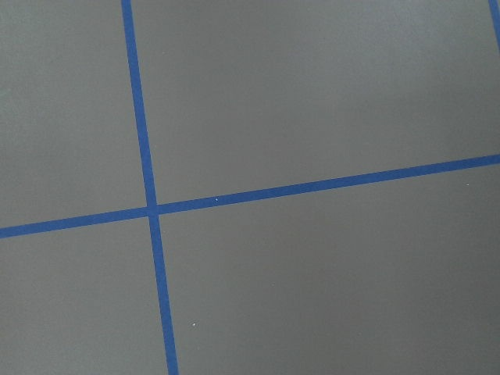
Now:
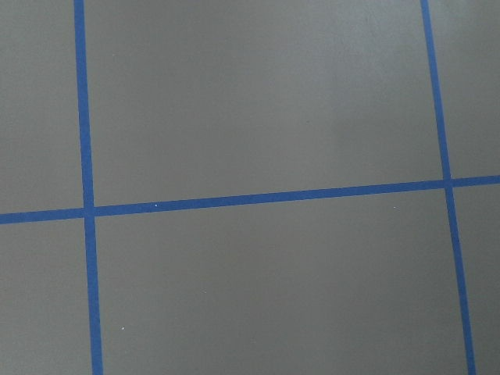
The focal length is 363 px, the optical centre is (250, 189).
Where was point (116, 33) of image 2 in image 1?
[164, 30]
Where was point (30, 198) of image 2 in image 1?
[96, 201]
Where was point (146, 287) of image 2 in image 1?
[214, 282]
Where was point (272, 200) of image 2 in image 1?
[334, 186]
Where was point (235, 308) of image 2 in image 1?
[305, 299]
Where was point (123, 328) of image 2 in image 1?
[194, 324]
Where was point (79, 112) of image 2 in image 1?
[135, 113]
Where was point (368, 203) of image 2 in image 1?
[438, 182]
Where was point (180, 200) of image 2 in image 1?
[241, 192]
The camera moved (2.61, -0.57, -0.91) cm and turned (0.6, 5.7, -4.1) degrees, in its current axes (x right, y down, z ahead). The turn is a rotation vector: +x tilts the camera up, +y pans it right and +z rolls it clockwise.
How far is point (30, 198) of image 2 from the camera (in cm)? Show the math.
Same point in image 1: (96, 201)
Lens distortion: small
With the camera's turn undone = (96, 201) rotated by (-0.6, -5.7, 4.1) degrees = (51, 193)
Disparity in x = 51 - 30 = 21 px
Pixels from centre = 51 - 250 = -199 px
Depth = (focal length * move right - pixels from centre * move ahead) / disparity = (363 * 2.61 - (-199) * (-0.91)) / 21 = (947.43 - 181.09) / 21 = 766.34 / 21 = 36.5 cm
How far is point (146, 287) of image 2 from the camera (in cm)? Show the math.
Same point in image 1: (214, 282)
Lens distortion: small
With the camera's turn undone = (214, 282) rotated by (-0.6, -5.7, 4.1) degrees = (170, 283)
Disparity in x = 170 - 146 = 24 px
Pixels from centre = 170 - 250 = -80 px
Depth = (focal length * move right - pixels from centre * move ahead) / disparity = (363 * 2.61 - (-80) * (-0.91)) / 24 = (947.43 - 72.8) / 24 = 874.63 / 24 = 36.4 cm
